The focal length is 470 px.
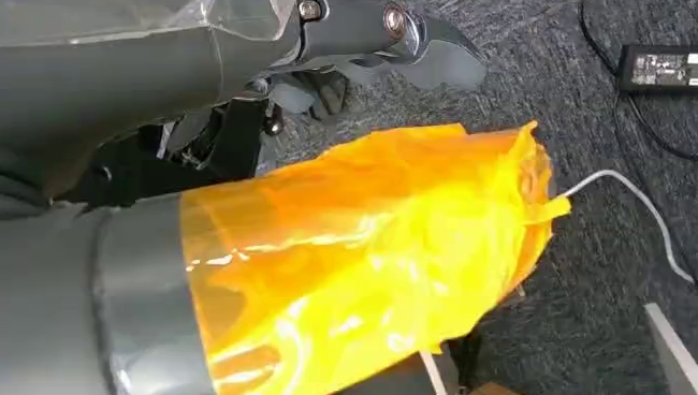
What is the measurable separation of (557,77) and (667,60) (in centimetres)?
11.2

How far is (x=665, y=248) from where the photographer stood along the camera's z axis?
23.25 inches

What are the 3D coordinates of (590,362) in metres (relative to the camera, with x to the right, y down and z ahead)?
(0.367, 0.251, 0.695)

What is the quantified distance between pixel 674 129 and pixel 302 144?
0.473 m

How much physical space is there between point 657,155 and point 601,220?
10.4cm

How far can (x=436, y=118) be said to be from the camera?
610mm

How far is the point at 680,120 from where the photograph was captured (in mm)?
529

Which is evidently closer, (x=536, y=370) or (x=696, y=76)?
(x=696, y=76)

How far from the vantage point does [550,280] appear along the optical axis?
656 millimetres

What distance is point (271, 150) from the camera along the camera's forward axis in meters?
0.696

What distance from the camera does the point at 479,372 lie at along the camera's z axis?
0.760 m

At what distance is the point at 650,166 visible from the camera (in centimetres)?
55.7

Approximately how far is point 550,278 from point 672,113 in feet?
0.866

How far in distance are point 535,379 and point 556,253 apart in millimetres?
235

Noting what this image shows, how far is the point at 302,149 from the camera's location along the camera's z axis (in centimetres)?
68.2

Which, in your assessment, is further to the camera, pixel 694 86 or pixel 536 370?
pixel 536 370

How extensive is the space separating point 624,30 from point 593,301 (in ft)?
1.197

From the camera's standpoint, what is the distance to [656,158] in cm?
55.2

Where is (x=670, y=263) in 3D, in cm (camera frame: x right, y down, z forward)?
(42.2, 8.7, 59.6)

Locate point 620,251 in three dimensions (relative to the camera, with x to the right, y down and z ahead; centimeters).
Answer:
(36.2, 7.2, 61.0)
